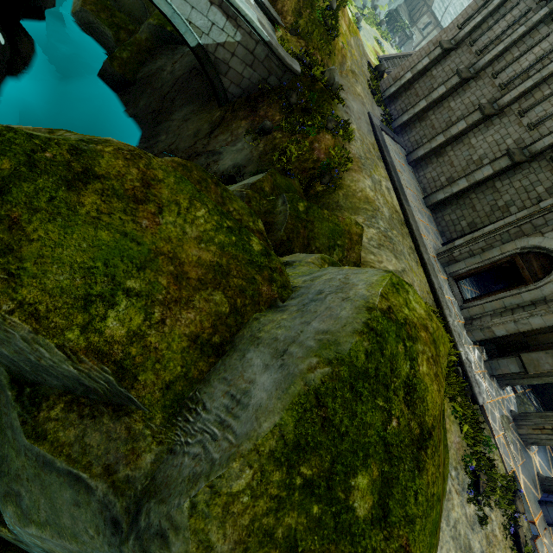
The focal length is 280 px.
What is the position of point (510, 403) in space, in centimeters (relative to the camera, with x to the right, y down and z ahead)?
(1025, 555, 1212)

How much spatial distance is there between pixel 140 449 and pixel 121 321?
3.67 feet

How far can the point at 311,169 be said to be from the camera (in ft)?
39.7

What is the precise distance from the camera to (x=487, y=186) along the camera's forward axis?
48.2 ft

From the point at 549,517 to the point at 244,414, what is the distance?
14204 millimetres

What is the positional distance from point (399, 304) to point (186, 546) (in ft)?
8.90

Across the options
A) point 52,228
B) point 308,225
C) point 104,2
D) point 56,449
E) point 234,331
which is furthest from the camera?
point 104,2

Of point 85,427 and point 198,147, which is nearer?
point 85,427

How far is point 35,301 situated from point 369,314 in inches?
116

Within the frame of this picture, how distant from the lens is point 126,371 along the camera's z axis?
8.23 feet

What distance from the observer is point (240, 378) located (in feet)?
8.63

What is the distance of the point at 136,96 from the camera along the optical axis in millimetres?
15203

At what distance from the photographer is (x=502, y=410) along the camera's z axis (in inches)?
442

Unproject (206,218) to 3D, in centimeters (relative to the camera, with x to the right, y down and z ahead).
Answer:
(-92, -77, 364)

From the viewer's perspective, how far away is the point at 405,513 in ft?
7.23

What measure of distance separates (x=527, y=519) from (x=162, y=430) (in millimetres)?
13471

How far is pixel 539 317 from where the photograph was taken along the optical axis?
10.5 m

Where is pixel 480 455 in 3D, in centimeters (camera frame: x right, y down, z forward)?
(655, 574, 886)

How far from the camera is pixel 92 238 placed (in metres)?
2.73

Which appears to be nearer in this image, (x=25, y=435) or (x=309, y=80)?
(x=25, y=435)

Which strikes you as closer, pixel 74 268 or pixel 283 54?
pixel 74 268

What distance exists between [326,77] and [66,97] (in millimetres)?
14143

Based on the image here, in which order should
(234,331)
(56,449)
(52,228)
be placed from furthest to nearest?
(234,331)
(52,228)
(56,449)
